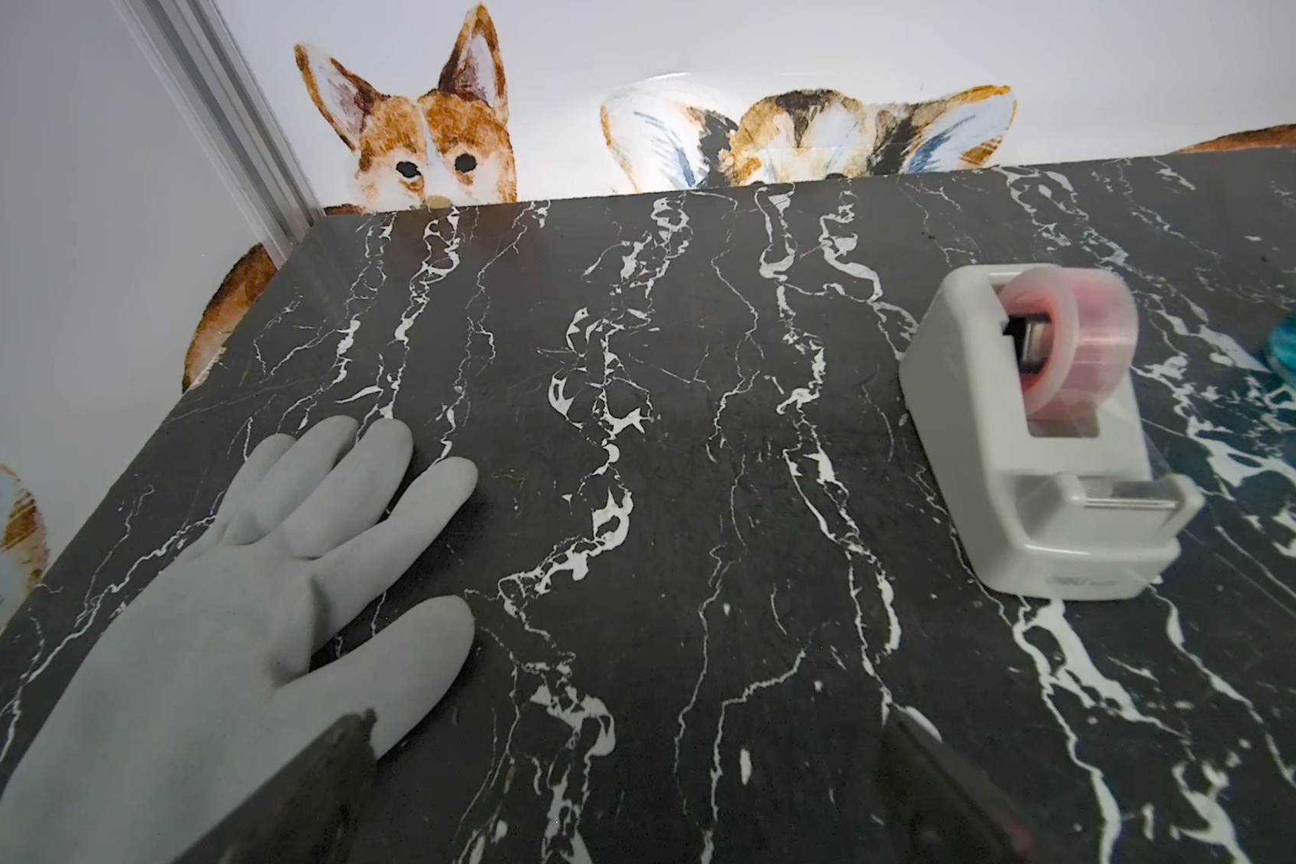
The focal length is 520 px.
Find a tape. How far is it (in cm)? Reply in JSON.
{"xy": [1082, 299], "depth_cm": 16.9}
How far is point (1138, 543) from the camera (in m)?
0.158
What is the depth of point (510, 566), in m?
0.203
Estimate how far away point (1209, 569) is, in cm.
17.8
